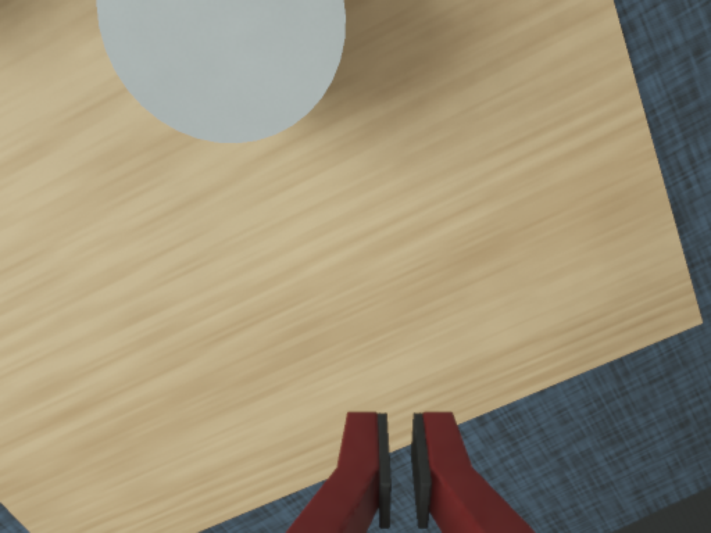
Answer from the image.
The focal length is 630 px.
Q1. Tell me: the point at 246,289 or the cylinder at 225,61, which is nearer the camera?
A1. the cylinder at 225,61

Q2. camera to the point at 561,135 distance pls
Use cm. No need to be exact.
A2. roughly 23 cm

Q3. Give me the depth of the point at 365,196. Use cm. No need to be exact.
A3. roughly 24 cm

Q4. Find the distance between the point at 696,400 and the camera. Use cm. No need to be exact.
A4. roughly 29 cm

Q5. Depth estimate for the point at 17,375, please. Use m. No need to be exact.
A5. roughly 0.26 m

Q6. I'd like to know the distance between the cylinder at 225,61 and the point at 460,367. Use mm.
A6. roughly 165 mm

